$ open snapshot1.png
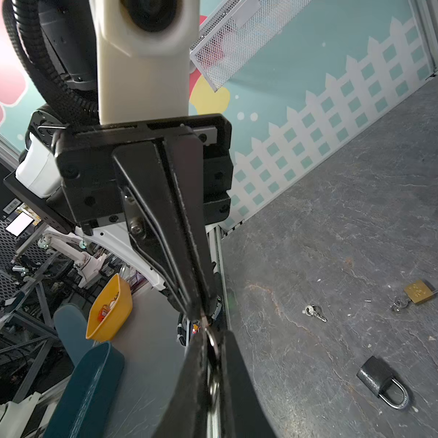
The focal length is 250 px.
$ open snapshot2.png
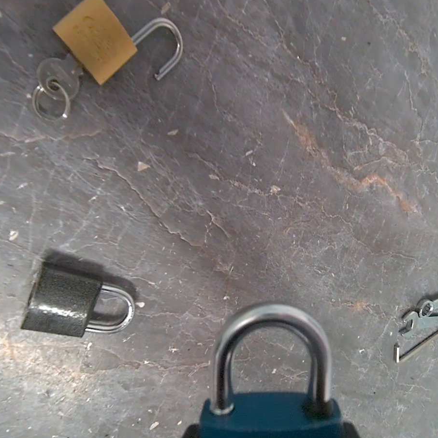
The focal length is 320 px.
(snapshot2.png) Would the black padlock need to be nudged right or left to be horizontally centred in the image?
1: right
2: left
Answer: 1
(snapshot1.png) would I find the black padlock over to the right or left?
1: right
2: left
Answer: 1
